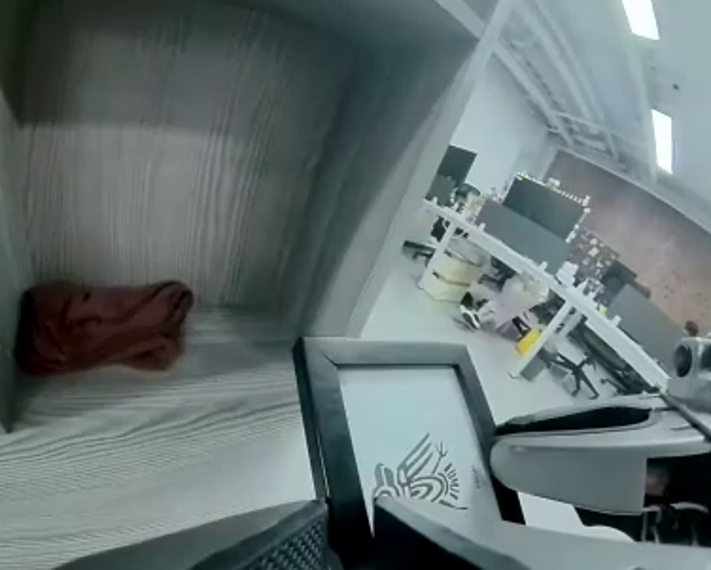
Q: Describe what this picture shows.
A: A gripper reaches for a black-framed picture beside a wooden shelf compartment holding a folded dark red cloth, with office desks and monitors in the background.
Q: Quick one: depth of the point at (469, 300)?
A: 300.5cm
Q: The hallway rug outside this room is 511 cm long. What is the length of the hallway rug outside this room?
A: The hallway rug is 511 cm long.
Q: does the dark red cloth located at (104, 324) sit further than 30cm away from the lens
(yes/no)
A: no
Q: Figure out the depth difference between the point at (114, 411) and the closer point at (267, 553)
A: 9.7cm
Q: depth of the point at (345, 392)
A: 12.3cm
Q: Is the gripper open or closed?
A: Partly open, around the frame's edge
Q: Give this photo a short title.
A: Gripper beside an office shelf
